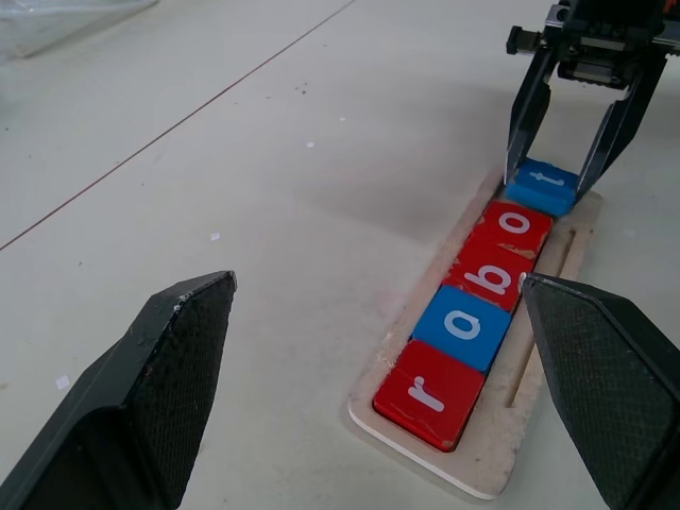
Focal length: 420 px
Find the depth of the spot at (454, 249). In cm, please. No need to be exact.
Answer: 21
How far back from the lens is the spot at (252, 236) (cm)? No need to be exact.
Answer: 23
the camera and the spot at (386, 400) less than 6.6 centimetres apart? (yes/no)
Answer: No
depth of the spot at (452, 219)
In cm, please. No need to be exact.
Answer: 23
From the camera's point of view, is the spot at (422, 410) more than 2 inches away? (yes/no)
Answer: Yes
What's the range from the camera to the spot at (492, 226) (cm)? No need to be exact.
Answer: 21
